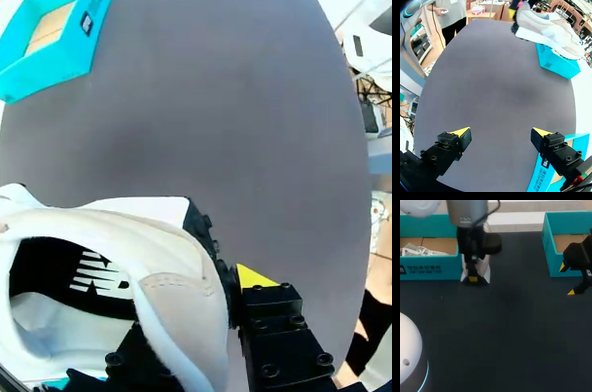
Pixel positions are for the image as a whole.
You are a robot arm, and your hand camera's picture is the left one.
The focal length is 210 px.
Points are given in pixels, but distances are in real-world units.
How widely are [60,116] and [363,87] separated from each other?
1.669 meters

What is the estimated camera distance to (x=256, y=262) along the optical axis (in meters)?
0.371

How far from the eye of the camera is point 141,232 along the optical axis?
0.080 meters

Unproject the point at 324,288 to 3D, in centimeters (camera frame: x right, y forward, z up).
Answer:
(28.9, 37.4, -22.1)

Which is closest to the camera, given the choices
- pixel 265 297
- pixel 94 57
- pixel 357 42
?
pixel 265 297

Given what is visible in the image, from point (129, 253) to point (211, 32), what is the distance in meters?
0.480

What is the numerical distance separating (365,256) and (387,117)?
1.459m

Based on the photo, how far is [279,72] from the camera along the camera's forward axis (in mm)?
357

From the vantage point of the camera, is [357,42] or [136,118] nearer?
[136,118]

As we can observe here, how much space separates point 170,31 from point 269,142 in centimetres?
33.8

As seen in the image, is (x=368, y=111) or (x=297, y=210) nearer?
(x=297, y=210)

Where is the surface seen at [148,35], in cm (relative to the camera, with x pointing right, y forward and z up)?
(-12.1, 35.3, 35.8)

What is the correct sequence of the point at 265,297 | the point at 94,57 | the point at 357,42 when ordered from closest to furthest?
the point at 265,297
the point at 94,57
the point at 357,42

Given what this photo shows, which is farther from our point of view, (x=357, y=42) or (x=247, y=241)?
(x=357, y=42)

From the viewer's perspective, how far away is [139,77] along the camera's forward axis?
14.06 inches

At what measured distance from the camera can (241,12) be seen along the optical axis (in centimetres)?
35.0

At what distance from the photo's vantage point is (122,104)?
359 mm

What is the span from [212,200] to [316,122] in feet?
0.904

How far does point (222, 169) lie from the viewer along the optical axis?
364 mm

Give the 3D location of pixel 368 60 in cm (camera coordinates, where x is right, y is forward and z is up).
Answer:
(108.3, 74.8, 87.6)

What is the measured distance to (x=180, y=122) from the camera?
1.183ft

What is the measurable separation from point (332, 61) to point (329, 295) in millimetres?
590

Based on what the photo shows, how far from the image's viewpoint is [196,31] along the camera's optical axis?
35.3cm
